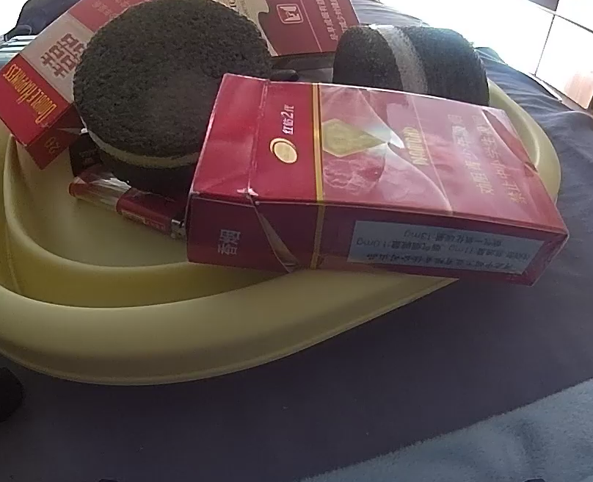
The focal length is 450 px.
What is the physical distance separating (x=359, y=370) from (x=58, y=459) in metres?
0.09

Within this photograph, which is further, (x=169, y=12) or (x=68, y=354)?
(x=169, y=12)

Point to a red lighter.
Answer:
[128,205]

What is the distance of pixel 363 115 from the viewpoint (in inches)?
4.93

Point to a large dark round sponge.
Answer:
(161, 79)

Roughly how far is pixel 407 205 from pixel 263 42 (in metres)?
0.09

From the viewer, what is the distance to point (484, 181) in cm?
11.0

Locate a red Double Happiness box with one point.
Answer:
[37,88]

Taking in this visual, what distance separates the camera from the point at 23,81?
0.559ft

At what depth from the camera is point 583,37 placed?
1.32m

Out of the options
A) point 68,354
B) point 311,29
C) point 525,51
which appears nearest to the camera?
point 68,354

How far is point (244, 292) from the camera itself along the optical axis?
10.6cm

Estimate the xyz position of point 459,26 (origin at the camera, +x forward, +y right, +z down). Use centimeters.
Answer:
(177.4, 66.4, -98.5)

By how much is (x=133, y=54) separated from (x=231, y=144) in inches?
2.55

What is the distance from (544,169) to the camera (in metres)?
0.15

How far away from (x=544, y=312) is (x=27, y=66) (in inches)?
9.22

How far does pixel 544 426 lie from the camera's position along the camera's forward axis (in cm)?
11.0

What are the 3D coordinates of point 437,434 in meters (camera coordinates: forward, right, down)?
(0.111, 0.038, 0.051)

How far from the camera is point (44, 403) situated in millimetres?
119

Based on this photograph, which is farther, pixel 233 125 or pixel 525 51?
pixel 525 51

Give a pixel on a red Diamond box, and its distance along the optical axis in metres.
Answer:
(376, 184), 0.104 metres
